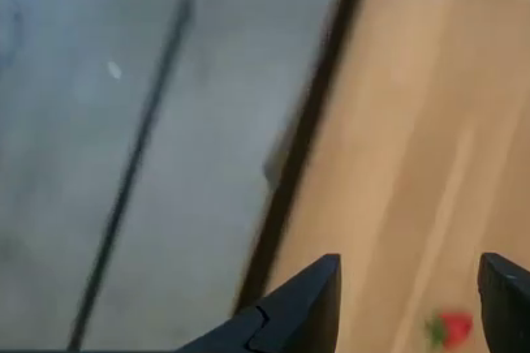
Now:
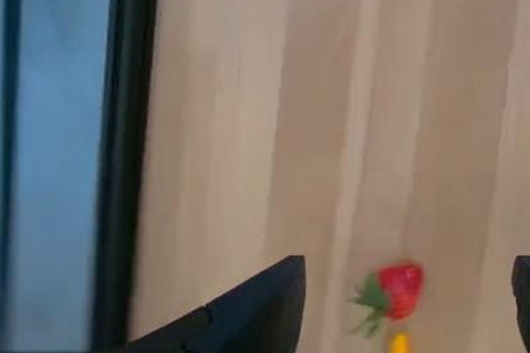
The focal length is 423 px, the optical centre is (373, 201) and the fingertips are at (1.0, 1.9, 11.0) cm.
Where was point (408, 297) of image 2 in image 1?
[460, 334]
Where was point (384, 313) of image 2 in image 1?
[441, 343]
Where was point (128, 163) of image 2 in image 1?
[282, 208]
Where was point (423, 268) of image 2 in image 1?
[474, 318]
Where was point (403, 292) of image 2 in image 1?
[457, 331]
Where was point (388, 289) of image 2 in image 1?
[448, 328]
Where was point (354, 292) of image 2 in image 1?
[424, 326]
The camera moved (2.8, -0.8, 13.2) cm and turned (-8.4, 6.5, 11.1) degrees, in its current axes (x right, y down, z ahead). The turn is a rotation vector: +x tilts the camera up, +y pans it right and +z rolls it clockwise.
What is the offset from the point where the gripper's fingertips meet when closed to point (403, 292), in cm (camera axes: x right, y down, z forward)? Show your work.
Same point in image 1: (457, 331)
Lens distortion: small
With the camera's turn undone = (457, 331) rotated by (8.4, -6.5, -11.1) degrees = (423, 251)
Shift in y = 251 - 292 = -41 px
Pixels from centre = 251 - 201 = 50 px
Depth = (focal length * move down - pixels from centre * move ahead) / shift = (423 * (-0.8) - 50 * 13.2) / (-41) = (-338.4 - 660) / (-41) = -998.4 / (-41) = 24.4 cm
Right of the camera = (x - centre x) * depth / focal length = (403 - 373) * 24.4 / 423 = 1.7 cm
Down from the camera = (y - centre y) * depth / focal length = (292 - 201) * 24.4 / 423 = 5.2 cm
Offset = (right, down, depth) - fingertips = (1.7, 5.2, 24.4) - (1.0, 1.9, 11.0) = (0.7, 3.3, 13.4) cm
Is that point where the fingertips would close? no
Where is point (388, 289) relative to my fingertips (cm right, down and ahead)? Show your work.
Same point in image 1: (448, 328)
Lens distortion: small
With the camera's turn undone = (448, 328) rotated by (8.4, -6.5, -11.1) degrees = (414, 250)
Shift in y = 250 - 289 = -39 px
Pixels from centre = 250 - 201 = 49 px
Depth = (focal length * move down - pixels from centre * move ahead) / shift = (423 * (-0.8) - 49 * 13.2) / (-39) = (-338.4 - 646.8) / (-39) = -985.2 / (-39) = 25.3 cm
Right of the camera = (x - centre x) * depth / focal length = (388 - 373) * 25.3 / 423 = 0.9 cm
Down from the camera = (y - centre y) * depth / focal length = (289 - 201) * 25.3 / 423 = 5.3 cm
Offset = (right, down, depth) - fingertips = (0.9, 5.3, 25.3) - (1.0, 1.9, 11.0) = (-0.1, 3.4, 14.3) cm
Is that point where the fingertips would close? no
